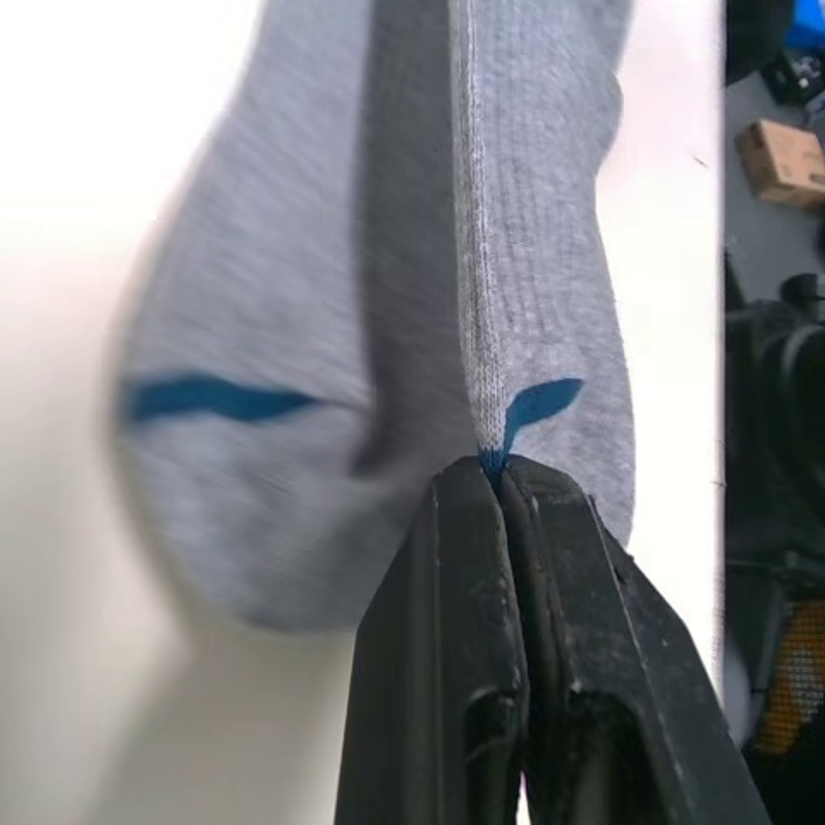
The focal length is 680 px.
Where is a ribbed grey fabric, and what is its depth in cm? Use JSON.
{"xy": [399, 136], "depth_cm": 14.1}
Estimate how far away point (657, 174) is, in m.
0.23
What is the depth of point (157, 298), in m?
0.12
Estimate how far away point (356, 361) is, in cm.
12.2
